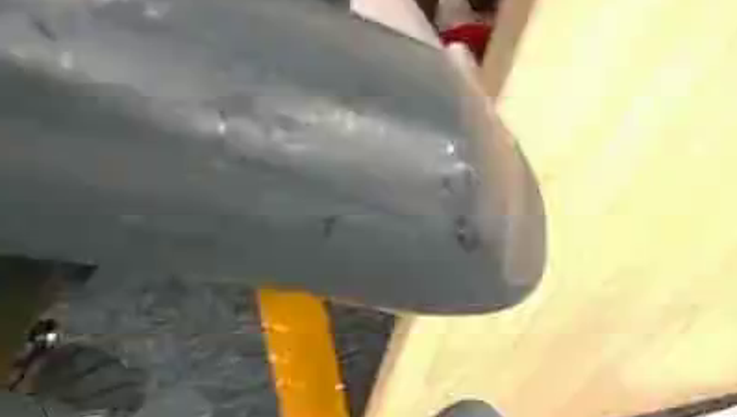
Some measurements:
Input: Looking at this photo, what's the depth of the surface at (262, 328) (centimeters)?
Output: The camera is 73.4 centimeters from the surface at (262, 328).
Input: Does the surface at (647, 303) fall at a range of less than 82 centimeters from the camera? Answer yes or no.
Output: yes
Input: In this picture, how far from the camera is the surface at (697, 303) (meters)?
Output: About 0.485 meters from the camera.
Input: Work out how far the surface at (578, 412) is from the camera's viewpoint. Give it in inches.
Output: About 26.6 inches.
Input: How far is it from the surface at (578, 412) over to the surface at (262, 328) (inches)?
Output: Looks like 11.3 inches.
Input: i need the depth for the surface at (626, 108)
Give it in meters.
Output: The surface at (626, 108) sits about 0.268 meters away.
